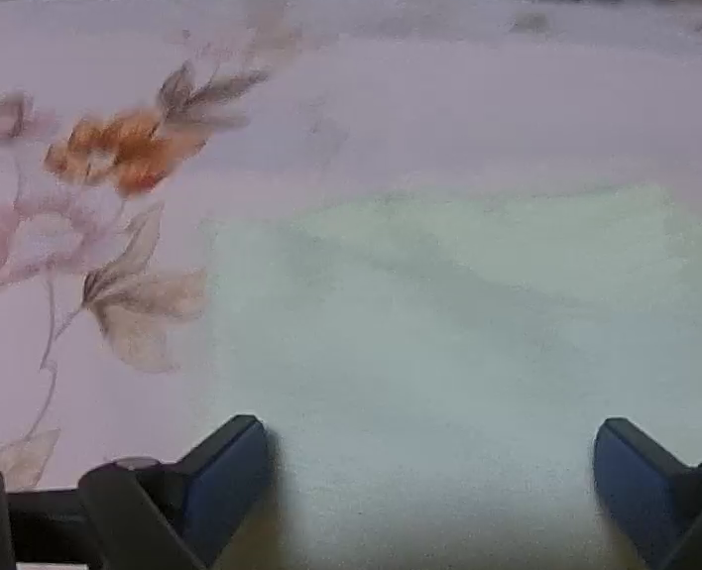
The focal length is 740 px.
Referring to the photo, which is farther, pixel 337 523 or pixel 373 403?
pixel 373 403

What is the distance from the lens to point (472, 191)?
24.1cm

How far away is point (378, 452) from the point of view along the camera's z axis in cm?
17.3

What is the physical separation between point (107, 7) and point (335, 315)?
25.7 centimetres

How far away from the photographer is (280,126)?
10.70 inches

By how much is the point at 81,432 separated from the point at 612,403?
0.451ft

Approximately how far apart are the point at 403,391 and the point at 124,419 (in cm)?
7.3

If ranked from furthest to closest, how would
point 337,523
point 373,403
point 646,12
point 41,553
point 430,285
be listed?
1. point 646,12
2. point 430,285
3. point 373,403
4. point 337,523
5. point 41,553

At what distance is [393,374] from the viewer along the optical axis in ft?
0.621

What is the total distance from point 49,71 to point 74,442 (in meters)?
0.199

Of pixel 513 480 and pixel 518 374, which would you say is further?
pixel 518 374

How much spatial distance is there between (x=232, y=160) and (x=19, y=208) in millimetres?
78

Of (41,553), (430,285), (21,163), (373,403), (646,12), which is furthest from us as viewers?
(646,12)

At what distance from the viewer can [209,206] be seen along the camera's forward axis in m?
0.238

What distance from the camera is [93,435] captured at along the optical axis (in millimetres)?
181

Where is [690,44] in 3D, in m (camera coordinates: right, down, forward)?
(0.175, -0.126, 0.341)

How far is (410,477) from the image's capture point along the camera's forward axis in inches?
6.62

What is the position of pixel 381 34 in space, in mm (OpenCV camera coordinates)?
(13, -117, 332)

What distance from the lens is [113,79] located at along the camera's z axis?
0.300 meters

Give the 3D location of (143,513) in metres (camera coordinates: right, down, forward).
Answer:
(-0.028, 0.030, 0.091)

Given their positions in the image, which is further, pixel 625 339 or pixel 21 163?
pixel 21 163

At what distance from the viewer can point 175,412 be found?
185 mm

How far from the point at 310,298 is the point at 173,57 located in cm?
16.5
